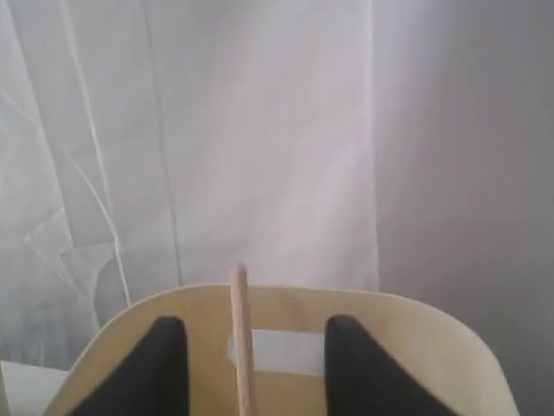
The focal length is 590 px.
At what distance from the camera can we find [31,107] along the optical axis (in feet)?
1.523

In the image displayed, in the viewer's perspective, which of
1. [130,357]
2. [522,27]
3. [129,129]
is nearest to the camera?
[130,357]

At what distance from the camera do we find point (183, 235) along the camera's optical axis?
474mm

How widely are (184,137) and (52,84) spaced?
0.375 ft

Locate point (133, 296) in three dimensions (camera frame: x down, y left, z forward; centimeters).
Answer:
(7.9, 12.7, 52.3)

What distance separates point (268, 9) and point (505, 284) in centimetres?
24.2

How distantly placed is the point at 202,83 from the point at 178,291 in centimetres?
16.2

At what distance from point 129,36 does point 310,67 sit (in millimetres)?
133

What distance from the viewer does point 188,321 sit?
0.329 meters

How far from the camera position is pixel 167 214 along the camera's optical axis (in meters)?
0.470

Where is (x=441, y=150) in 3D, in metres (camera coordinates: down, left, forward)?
(-0.036, -0.104, 0.383)

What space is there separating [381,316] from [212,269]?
0.205 meters

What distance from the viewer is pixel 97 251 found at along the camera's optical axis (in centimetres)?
51.1

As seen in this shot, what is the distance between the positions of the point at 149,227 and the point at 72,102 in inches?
4.55

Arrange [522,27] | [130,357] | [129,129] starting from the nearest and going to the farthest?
[130,357] < [522,27] < [129,129]

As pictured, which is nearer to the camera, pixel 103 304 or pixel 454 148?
pixel 454 148

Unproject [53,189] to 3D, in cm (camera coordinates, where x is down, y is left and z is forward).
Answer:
(-1.6, 18.9, 49.5)

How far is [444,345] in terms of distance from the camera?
27.8 centimetres

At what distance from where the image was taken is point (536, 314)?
0.416 m

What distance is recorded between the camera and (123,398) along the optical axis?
8.8 cm

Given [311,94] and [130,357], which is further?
[311,94]

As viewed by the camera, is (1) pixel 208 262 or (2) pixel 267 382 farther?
(1) pixel 208 262

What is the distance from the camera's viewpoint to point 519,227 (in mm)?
392
